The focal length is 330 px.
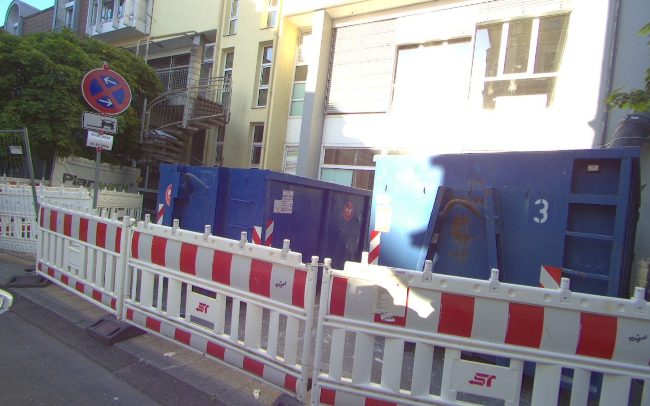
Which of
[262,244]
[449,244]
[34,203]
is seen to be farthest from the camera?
[34,203]

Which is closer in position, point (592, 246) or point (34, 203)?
point (592, 246)

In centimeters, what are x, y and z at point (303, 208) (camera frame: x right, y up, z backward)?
(-31, 4, -460)

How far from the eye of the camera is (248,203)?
158 inches

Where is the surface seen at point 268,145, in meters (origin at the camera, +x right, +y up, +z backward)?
(-2.04, 2.26, -11.83)

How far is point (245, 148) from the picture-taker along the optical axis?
1229 cm

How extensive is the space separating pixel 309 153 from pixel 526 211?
871cm

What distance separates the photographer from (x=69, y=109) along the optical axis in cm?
800

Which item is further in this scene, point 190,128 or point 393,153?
point 393,153

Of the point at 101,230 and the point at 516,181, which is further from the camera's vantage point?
the point at 101,230

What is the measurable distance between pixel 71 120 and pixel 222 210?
644cm

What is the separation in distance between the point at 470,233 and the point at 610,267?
109cm

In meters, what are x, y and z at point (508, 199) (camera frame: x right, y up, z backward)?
(1.70, 0.11, -3.12)

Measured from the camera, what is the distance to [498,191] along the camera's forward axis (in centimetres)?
316

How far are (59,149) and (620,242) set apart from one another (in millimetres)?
11179

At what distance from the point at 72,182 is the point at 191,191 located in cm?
665

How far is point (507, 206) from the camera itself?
312 centimetres

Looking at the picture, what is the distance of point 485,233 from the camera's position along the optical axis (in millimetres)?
3221

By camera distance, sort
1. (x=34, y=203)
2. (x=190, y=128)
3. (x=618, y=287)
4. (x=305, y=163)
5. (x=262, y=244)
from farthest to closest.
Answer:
(x=305, y=163) > (x=190, y=128) > (x=34, y=203) > (x=262, y=244) > (x=618, y=287)

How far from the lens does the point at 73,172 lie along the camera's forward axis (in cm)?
913

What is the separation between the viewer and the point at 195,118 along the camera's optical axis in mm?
10484

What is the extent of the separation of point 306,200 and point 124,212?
295 inches

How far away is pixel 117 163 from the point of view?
10.3 m
